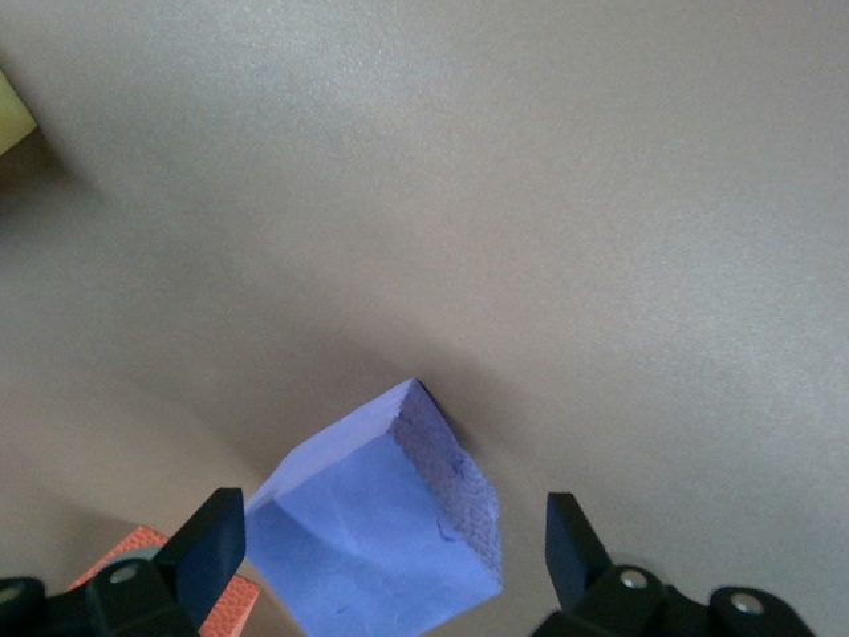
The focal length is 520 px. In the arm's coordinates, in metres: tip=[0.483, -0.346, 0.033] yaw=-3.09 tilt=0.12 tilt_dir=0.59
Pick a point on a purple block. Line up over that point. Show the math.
Purple block: pixel (378, 531)
Where the gripper would land: (396, 518)
Offset right in the picture ≈ -0.003 m
Offset up in the picture ≈ 0.007 m (as if seen from straight overhead; perspective puts the point's pixel below the landing spot)
Picture right, in the arm's axes = (cos(yaw), sin(yaw)) = (cos(-3.09), sin(-3.09)) = (-0.999, -0.052)
Picture up, in the arm's axes = (-sin(yaw), cos(yaw)) = (0.052, -0.999)
Move = offset right × picture right + offset up × picture up = -0.003 × (-0.999, -0.052) + 0.007 × (0.052, -0.999) = (0.003, -0.007) m
Goal = tip + move = (0.483, -0.346) + (0.003, -0.007) = (0.486, -0.353) m
Length of the move = √(0.003² + (-0.007)²) = 0.008 m
Lined up before moving (within 0.02 m)? 0.008 < 0.02, so yes
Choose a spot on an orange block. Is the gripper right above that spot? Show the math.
Orange block: pixel (231, 609)
Where the gripper would land: (396, 518)
Offset right in the picture ≈ -0.074 m
Offset up in the picture ≈ -0.057 m
Picture right, in the arm's axes = (cos(yaw), sin(yaw)) = (cos(-3.09), sin(-3.09)) = (-0.999, -0.052)
Picture up, in the arm's axes = (-sin(yaw), cos(yaw)) = (0.052, -0.999)
Move = offset right × picture right + offset up × picture up = -0.074 × (-0.999, -0.052) + (-0.057) × (0.052, -0.999) = (0.071, 0.061) m
Goal = tip + move = (0.483, -0.346) + (0.071, 0.061) = (0.554, -0.285) m
Length of the move = √(0.071² + 0.061²) = 0.094 m
Lined up (within 0.02 m)? 0.094 ≥ 0.02, so no
